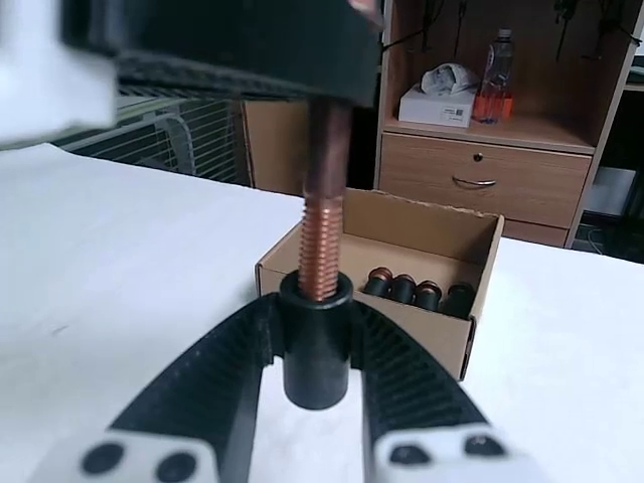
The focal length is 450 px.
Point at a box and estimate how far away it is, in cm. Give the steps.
Location: (419, 106)
Edges: (400, 102), (471, 108)
Size in the image = sqrt((471 - 400)**2 + (108 - 102)**2) = 71 px
Physical size ~ 18.7 cm
Distance from the camera = focal length * physical size / size in the image = 450 * 18.7 / 71 = 118.5 cm
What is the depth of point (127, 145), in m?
1.053
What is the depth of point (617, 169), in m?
1.783
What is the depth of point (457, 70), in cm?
122.4
